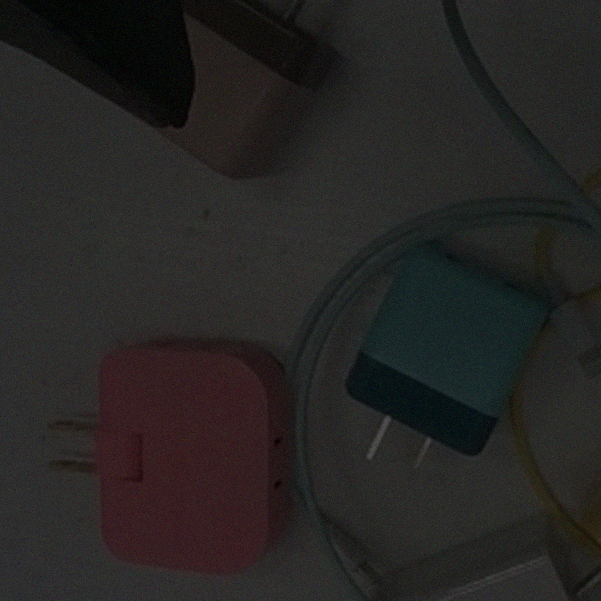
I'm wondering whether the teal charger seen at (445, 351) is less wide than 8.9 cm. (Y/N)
Y
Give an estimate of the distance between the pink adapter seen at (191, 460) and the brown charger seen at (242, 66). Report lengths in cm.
11.1 cm
